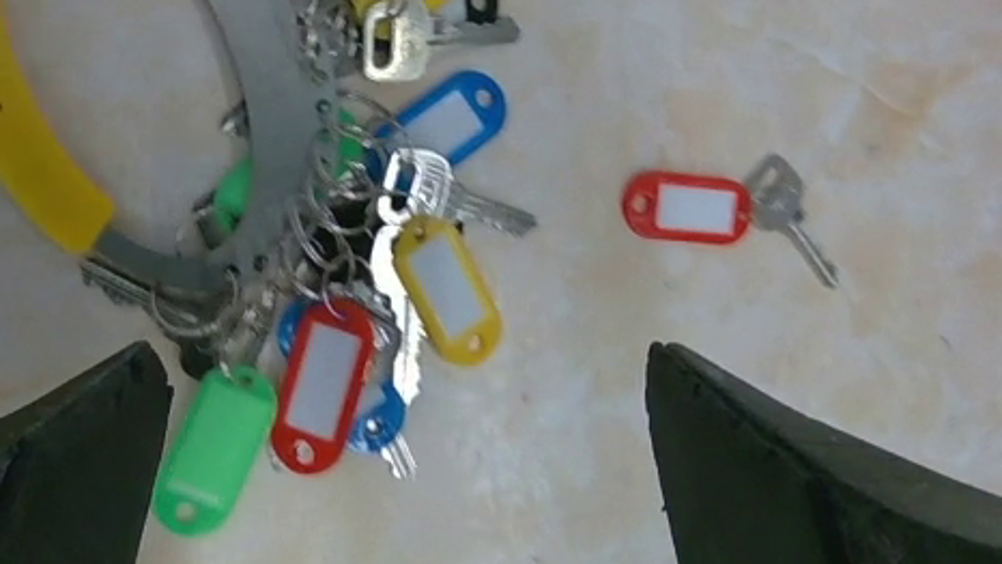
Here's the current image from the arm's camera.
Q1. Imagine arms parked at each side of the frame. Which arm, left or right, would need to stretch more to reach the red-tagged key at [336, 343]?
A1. right

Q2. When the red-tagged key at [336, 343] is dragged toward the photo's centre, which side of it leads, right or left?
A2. right

